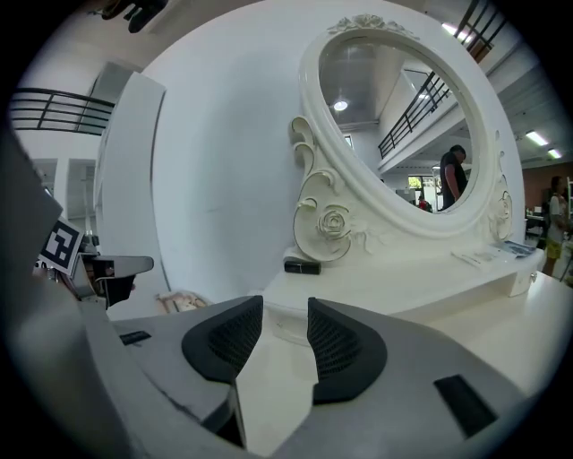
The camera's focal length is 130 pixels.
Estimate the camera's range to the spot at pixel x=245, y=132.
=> 325mm
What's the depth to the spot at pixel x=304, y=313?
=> 153mm
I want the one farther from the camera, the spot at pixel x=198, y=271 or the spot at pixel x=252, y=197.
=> the spot at pixel x=198, y=271
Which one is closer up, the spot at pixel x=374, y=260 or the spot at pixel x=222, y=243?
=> the spot at pixel x=374, y=260
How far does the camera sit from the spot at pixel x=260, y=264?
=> 363mm
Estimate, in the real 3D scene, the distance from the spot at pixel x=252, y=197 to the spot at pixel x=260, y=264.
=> 184mm
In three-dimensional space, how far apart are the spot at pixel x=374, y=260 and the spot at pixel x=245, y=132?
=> 453mm
